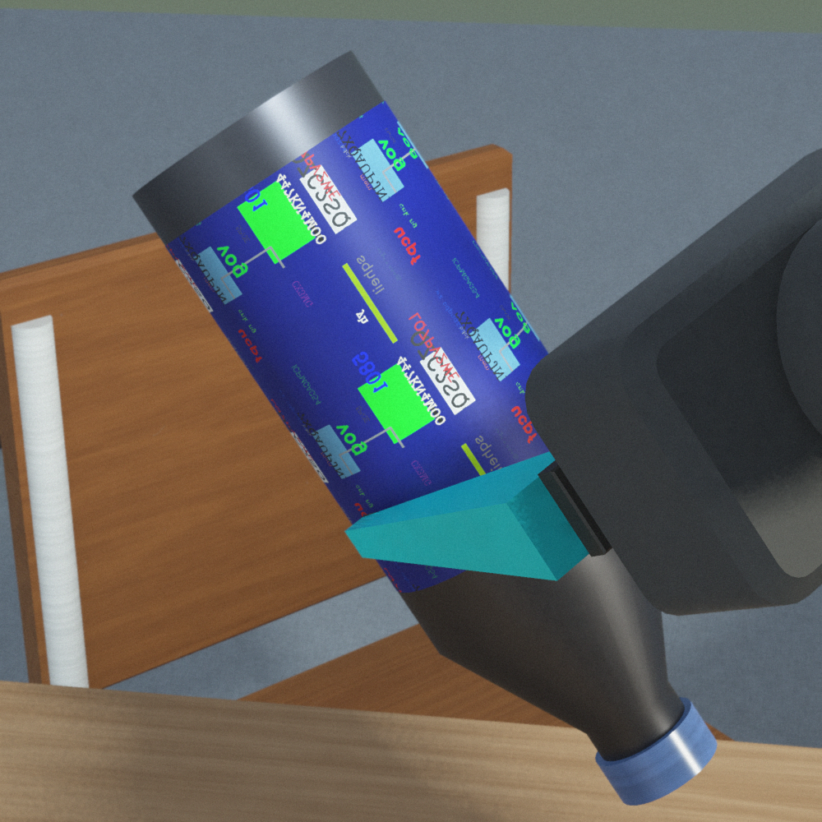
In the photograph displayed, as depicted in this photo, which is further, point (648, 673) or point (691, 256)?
point (648, 673)

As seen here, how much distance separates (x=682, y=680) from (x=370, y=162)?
1.937 meters

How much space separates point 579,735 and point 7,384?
69.2 cm

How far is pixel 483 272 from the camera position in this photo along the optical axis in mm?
500

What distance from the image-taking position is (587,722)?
0.518 m

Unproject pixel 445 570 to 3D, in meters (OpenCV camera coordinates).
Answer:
(0.008, 0.039, 0.495)

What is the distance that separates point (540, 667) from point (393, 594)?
80.30 inches

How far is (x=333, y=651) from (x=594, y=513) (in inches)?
81.13

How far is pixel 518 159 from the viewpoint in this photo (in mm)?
4038

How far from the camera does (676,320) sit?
35.1cm

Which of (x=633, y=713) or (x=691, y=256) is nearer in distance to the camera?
(x=691, y=256)

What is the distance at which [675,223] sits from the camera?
12.147 feet

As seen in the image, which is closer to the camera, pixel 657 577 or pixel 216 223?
pixel 657 577

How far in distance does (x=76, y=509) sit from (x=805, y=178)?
1013 millimetres

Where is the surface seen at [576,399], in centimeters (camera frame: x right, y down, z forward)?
(3.0, -0.2, 36.2)

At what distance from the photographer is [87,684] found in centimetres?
139.6

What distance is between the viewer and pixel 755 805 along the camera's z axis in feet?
2.115

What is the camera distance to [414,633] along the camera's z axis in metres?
1.603

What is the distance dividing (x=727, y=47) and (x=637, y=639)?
439.9cm

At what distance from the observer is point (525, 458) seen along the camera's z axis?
1.606 ft

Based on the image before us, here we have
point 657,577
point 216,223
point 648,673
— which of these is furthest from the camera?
point 648,673

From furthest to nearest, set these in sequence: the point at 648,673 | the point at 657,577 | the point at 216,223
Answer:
the point at 648,673 → the point at 216,223 → the point at 657,577

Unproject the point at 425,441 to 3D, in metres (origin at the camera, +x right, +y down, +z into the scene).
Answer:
(0.004, 0.007, 0.485)
